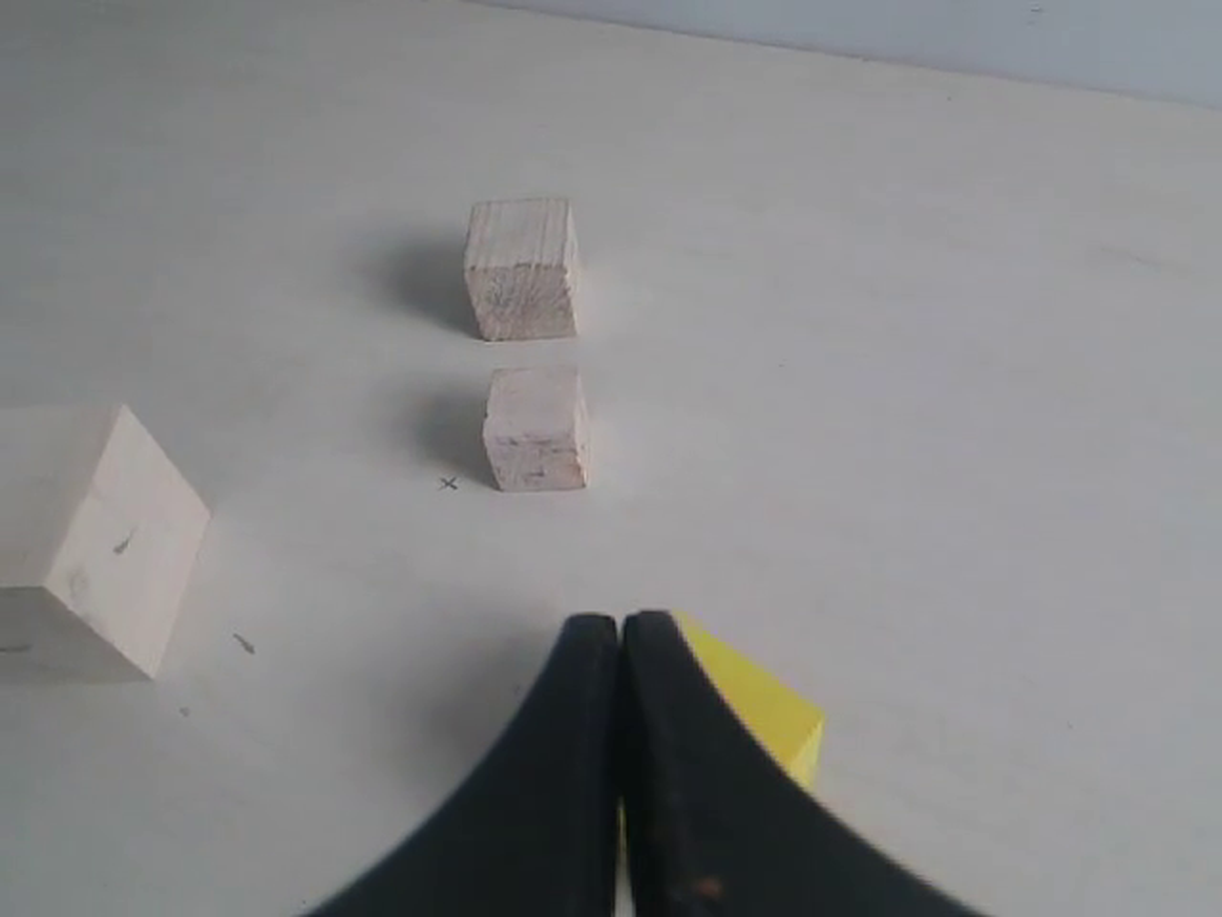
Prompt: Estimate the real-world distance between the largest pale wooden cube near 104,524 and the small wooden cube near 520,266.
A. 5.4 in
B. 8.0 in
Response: B

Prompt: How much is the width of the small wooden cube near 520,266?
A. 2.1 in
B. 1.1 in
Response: A

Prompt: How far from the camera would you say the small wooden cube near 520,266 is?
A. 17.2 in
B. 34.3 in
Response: A

